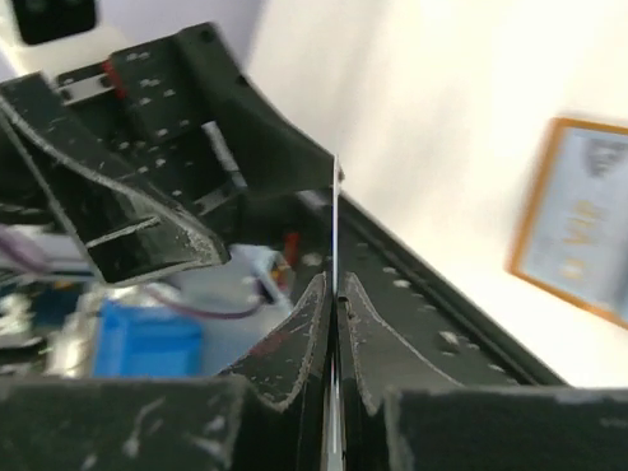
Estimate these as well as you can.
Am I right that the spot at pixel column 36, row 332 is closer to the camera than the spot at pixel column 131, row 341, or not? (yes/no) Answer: no
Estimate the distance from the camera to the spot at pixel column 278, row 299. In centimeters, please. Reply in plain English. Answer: Estimated at 56.1 centimetres.
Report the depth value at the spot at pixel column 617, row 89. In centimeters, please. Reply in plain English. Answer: 26.5 centimetres.
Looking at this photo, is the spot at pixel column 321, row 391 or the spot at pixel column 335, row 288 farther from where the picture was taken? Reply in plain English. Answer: The spot at pixel column 335, row 288.
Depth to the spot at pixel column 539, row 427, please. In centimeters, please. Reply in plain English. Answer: Estimated at 3.2 centimetres.
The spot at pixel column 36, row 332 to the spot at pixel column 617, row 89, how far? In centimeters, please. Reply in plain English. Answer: That's roughly 145.3 centimetres.
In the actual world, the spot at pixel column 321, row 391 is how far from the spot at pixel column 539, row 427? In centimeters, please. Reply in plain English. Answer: Close to 4.0 centimetres.
